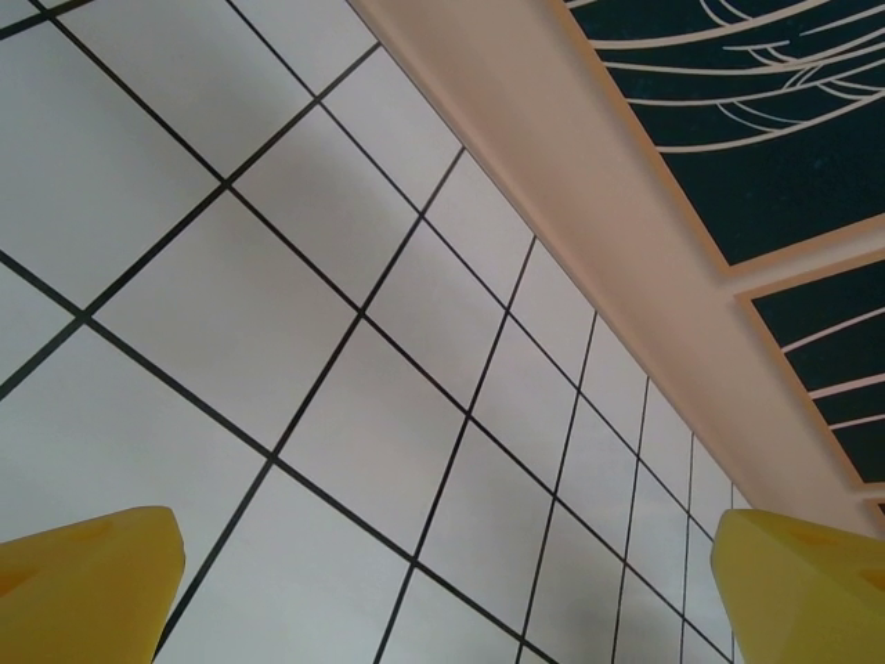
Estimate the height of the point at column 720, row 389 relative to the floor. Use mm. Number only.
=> 39
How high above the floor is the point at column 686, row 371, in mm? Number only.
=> 19
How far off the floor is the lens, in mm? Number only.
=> 243
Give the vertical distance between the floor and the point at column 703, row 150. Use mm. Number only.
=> 140
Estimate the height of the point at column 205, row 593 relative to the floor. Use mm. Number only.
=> 0
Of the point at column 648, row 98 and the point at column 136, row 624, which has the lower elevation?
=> point at column 648, row 98
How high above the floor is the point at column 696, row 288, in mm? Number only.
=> 77
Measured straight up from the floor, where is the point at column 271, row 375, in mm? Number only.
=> 0
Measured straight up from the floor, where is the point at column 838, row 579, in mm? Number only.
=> 223
